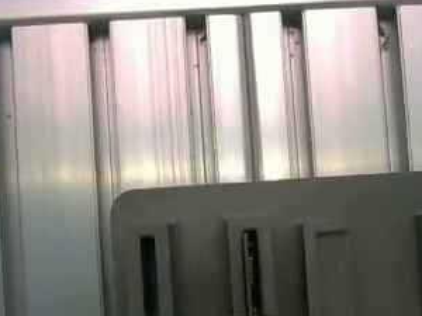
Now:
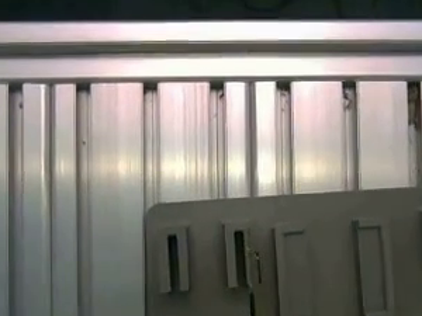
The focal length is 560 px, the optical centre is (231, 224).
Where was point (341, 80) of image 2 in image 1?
[374, 6]
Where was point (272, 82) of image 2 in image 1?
[275, 13]
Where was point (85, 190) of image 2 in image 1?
[11, 183]
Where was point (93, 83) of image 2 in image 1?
[15, 26]
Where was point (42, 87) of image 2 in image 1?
out of view
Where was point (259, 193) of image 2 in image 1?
[268, 177]
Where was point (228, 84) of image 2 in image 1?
[212, 20]
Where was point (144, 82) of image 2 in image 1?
[89, 21]
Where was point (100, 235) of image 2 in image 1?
[35, 247]
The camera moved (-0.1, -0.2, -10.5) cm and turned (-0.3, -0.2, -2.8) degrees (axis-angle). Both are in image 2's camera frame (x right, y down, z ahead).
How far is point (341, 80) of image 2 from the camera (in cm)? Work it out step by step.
In image 1: (374, 6)
Lens distortion: small
Without the rotation = (374, 6) rotated by (0.3, 0.2, 2.8) degrees = (387, 10)
Disparity in y = 10 - 80 = -70 px
Pixels from centre = 10 - 224 = -214 px
Depth = (focal length · move down - pixels from centre · move ahead) / disparity = (560 · (-0.2) - (-214) · (-10.5)) / (-70) = (-112 - 2247) / (-70) = -2359 / (-70) = 33.7 cm
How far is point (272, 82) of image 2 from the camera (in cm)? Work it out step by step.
In image 1: (275, 13)
Lens distortion: small
Without the rotation = (275, 13) rotated by (0.3, 0.2, 2.8) degrees = (287, 12)
Disparity in y = 12 - 82 = -70 px
Pixels from centre = 12 - 224 = -212 px
Depth = (focal length · move down - pixels from centre · move ahead) / disparity = (560 · (-0.2) - (-212) · (-10.5)) / (-70) = (-112 - 2226) / (-70) = -2338 / (-70) = 33.4 cm
